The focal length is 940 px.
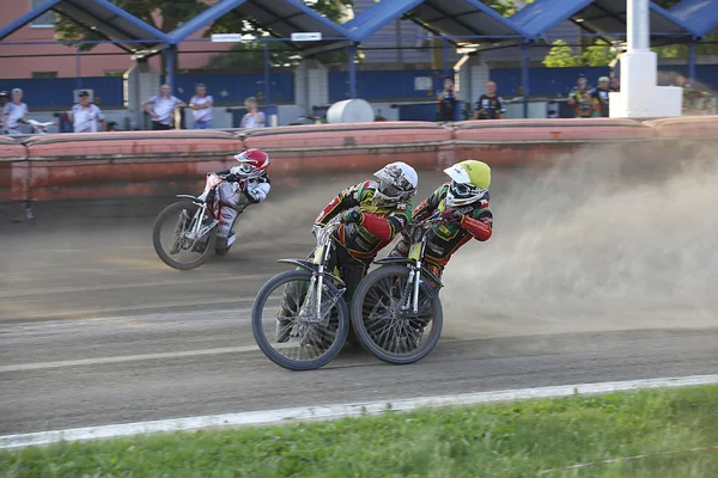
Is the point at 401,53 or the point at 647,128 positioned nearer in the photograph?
the point at 647,128

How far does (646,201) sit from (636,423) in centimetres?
828

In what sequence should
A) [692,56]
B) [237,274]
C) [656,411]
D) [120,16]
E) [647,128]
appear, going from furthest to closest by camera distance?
1. [692,56]
2. [120,16]
3. [647,128]
4. [237,274]
5. [656,411]

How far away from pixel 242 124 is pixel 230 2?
5227 mm

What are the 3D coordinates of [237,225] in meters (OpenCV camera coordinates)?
(-1.69, -0.19, 13.09)

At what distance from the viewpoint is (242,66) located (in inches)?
1192

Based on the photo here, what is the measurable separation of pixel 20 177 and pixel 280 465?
9.42 metres

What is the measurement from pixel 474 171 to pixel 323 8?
26.0 meters

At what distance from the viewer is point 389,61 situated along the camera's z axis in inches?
1650

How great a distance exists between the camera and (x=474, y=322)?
918 centimetres

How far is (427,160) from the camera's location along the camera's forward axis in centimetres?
1446

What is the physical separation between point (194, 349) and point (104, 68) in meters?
38.1

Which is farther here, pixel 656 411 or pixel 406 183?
pixel 406 183

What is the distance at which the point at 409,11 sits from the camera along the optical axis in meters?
25.3

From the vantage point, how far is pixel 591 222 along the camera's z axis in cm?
1292

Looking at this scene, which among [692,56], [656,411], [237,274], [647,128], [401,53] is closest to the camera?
[656,411]

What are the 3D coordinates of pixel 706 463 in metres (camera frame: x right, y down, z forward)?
(1.91, 1.23, 5.18)

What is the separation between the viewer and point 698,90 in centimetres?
2255

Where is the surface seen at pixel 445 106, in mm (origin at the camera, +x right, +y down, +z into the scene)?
(1885, -2874, 20484)

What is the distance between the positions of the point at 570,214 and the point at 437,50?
22.6m

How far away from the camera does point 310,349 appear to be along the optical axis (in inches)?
302

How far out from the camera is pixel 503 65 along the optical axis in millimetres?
26219

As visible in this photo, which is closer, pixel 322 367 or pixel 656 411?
pixel 656 411
